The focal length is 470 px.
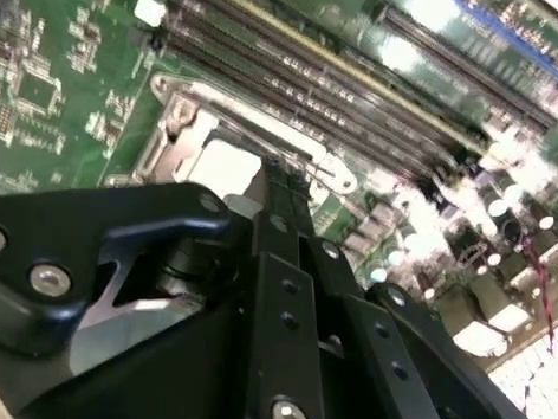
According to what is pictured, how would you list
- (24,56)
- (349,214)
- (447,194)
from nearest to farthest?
(24,56), (447,194), (349,214)

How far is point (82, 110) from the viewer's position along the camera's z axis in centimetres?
19.7

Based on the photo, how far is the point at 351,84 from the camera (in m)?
0.194

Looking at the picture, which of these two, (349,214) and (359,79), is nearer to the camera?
(359,79)

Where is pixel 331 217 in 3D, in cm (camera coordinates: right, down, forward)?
(2.5, 0.4, 23.3)

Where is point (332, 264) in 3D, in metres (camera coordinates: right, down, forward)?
(0.013, 0.014, 0.119)

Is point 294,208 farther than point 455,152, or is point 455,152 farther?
point 455,152

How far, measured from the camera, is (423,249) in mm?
248

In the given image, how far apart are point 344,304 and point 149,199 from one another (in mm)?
48

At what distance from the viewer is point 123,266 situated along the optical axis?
0.310 feet

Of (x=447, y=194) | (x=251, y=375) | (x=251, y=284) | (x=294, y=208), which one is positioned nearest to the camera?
(x=251, y=375)

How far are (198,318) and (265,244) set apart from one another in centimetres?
3.1

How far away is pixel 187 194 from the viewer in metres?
0.112

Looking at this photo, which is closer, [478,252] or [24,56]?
[24,56]

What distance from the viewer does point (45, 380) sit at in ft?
0.214

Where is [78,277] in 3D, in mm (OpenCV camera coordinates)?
(-32, 11, 72)

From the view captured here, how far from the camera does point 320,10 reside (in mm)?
179

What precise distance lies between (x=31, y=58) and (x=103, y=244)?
138 millimetres

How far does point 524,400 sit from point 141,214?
0.215 meters

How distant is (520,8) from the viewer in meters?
0.117

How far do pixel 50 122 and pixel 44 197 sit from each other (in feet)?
0.436

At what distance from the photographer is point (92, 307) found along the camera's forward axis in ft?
0.295

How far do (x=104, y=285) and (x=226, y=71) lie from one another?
11.9cm
